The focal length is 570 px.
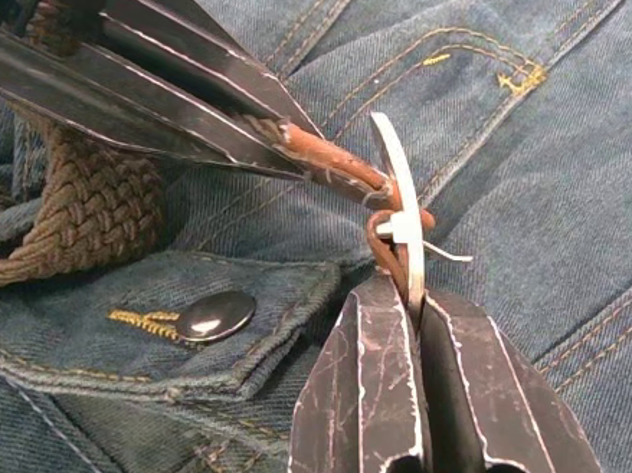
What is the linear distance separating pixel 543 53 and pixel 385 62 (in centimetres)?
5.6

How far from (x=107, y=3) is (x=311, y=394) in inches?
3.57

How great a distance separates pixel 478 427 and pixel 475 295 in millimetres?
83

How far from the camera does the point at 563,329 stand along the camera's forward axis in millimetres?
139

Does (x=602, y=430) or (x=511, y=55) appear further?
(x=511, y=55)

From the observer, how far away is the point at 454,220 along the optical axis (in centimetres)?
15.5

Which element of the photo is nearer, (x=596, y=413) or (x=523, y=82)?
(x=596, y=413)

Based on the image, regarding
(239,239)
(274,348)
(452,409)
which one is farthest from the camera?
(239,239)

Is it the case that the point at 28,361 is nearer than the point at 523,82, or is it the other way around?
the point at 28,361

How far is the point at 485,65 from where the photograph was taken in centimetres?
18.1

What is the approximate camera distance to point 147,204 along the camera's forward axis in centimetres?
14.9

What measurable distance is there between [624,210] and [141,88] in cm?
13.4

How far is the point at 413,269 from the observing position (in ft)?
0.300

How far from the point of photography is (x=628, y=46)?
186 mm

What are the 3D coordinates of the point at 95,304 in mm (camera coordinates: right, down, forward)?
(-50, 15, 135)

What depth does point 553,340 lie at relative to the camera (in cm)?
13.7

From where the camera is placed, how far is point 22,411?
133mm

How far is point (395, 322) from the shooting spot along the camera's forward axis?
0.250 feet

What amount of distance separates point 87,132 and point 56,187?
22 millimetres

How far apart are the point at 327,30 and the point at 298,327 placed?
12.2cm

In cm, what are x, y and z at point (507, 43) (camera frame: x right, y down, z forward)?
(6.5, -6.5, 18.6)

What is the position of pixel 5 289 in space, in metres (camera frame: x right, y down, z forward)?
(-0.072, 0.012, 0.138)

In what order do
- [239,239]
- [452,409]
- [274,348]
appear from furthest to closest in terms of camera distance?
[239,239] → [274,348] → [452,409]
